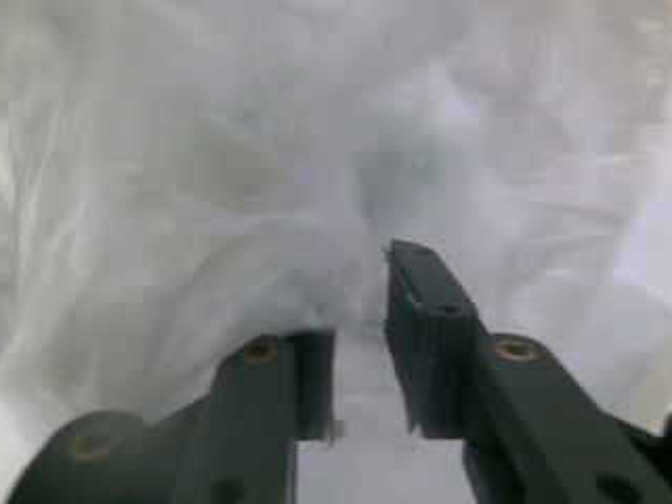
- viewer distance to the point at (17, 402): 19.7 cm
- the point at (458, 351) depth (from camera): 7.8 cm
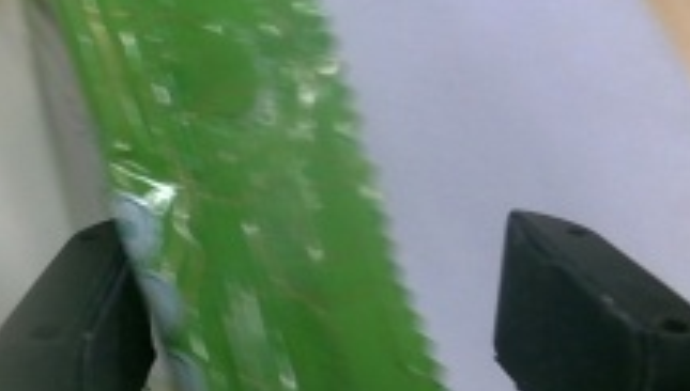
- viewer distance to the point at (460, 270): 23.7 cm
- the point at (470, 245) depth (from camera): 24.0 cm
